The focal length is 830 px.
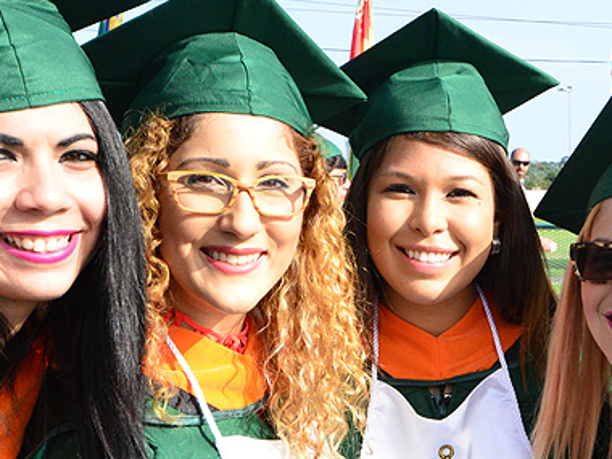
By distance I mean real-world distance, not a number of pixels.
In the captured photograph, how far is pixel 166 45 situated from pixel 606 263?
1.40 m

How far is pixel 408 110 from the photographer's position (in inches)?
107

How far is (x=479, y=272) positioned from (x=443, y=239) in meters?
0.33

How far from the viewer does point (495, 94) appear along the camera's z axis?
123 inches

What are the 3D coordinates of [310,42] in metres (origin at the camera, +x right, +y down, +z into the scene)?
(0.01, -0.57, 2.51)

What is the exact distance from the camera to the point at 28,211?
1875mm

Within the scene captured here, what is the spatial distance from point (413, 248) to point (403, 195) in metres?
0.18

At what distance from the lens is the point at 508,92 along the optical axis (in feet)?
10.2

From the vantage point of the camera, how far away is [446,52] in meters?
2.90

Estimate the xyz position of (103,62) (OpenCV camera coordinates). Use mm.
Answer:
(-602, -500, 2503)

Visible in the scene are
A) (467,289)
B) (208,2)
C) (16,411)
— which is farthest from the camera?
(467,289)

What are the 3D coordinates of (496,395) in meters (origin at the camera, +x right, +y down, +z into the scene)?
(0.61, 0.53, 2.62)

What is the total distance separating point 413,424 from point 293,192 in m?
0.84

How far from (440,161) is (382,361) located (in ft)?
2.25

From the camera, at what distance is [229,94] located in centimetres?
228

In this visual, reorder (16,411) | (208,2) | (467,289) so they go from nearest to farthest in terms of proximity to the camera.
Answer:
1. (16,411)
2. (208,2)
3. (467,289)

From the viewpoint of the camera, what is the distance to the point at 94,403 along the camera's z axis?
2048mm

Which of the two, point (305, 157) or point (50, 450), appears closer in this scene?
point (50, 450)

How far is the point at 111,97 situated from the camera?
2594 mm

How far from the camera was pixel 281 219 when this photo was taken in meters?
2.30

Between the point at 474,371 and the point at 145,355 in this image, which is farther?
the point at 474,371

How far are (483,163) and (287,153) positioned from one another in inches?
29.3
